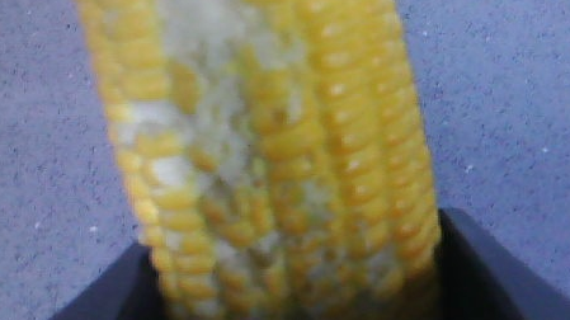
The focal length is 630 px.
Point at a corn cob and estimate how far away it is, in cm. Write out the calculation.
Pixel: (251, 113)
Opposite edges: (116, 158), (413, 80)
Size in pixels = sqrt((413 - 116)^2 + (158 - 80)^2) = 307 px
True size ≈ 4.6 cm
Depth = focal length * true size / size in pixels = 630 * 4.6 / 307 = 9.4 cm
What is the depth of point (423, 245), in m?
0.104
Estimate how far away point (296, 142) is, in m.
0.089
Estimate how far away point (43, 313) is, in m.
0.401
